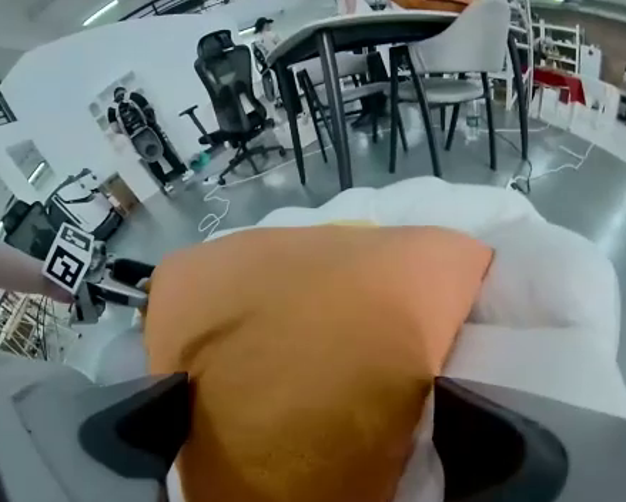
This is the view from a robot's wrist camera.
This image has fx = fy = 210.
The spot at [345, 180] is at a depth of 0.7 m.
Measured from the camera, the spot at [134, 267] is 0.3 m away.
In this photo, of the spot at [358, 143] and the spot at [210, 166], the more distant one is the spot at [210, 166].
